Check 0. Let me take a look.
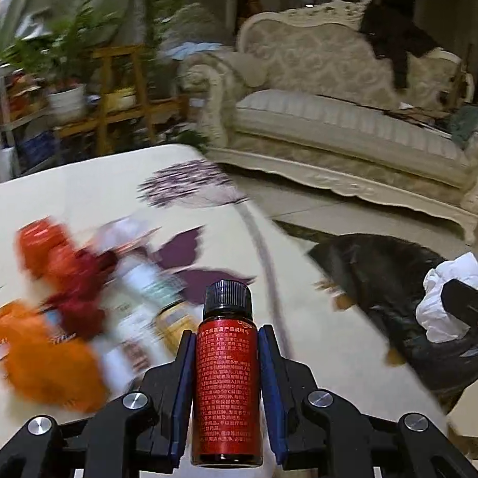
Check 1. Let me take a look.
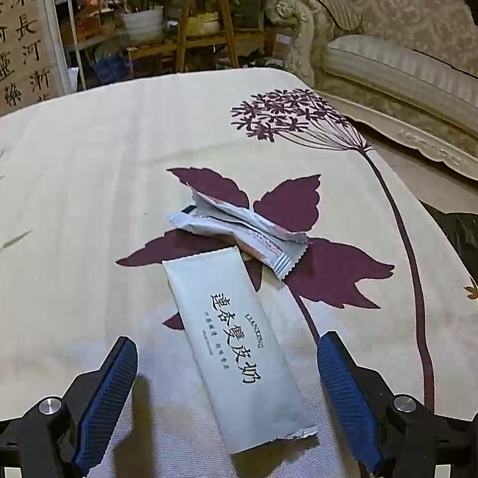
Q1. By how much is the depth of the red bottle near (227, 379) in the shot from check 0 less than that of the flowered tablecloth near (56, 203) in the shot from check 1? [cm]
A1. 9.4 centimetres

